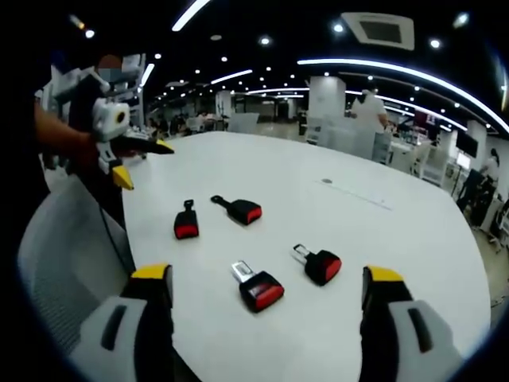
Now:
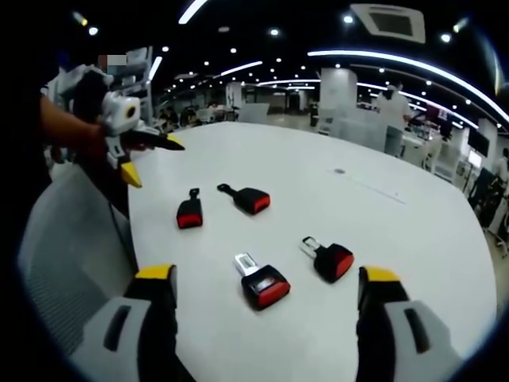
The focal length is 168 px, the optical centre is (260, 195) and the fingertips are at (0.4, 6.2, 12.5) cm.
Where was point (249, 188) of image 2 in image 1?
[241, 199]
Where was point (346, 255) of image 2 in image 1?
[333, 260]
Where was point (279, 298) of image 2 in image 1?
[274, 301]
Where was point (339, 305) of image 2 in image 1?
[329, 307]
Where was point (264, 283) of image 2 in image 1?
[260, 288]
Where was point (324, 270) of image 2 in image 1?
[314, 274]
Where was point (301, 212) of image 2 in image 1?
[291, 222]
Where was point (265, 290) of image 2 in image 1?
[261, 293]
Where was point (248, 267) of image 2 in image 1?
[244, 274]
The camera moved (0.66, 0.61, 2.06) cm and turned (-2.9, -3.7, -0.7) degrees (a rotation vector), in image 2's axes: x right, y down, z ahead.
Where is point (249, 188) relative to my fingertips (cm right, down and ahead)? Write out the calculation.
Match in image 1: (241, 199)
Lens distortion: small
Without the rotation = (241, 199) rotated by (2.9, 3.7, 0.7) degrees = (252, 190)
Disparity in x = 252 − 249 = 3 px, too small to triangulate
Depth by eye ≈ 38.2 cm
Right of the camera = (x − centre x) × depth ÷ focal length = (249 − 260) × 38.2 ÷ 168 = -2.5 cm
Down from the camera = (y − centre y) × depth ÷ focal length = (188 − 195) × 38.2 ÷ 168 = -1.6 cm
Offset = (right, down, depth) − fingertips = (-2.5, -1.6, 38.2) − (0.4, 6.2, 12.5) = (-2.9, -7.8, 25.7) cm
Between the fingers? no
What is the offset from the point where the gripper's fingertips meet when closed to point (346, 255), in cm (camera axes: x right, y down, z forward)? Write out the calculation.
Match in image 1: (333, 260)
Lens distortion: too large to triangulate
Depth by eye ≈ 20.8 cm
Right of the camera ≈ 12.4 cm
Down from the camera ≈ 8.7 cm
Offset = (right, down, depth) − fingertips = (12.4, 8.7, 20.8) − (0.4, 6.2, 12.5) = (12.0, 2.5, 8.3) cm
Between the fingers? no
